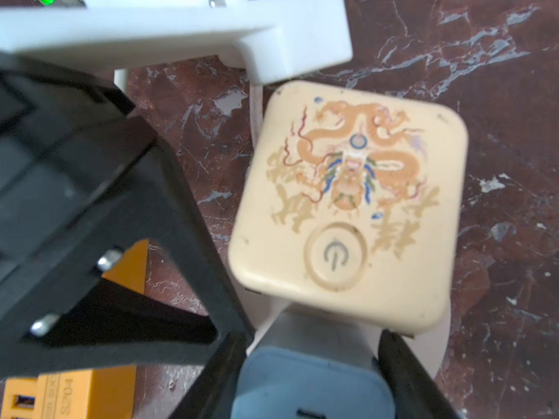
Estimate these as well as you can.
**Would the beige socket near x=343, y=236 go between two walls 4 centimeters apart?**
no

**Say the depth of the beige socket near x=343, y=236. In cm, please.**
7.5 centimeters

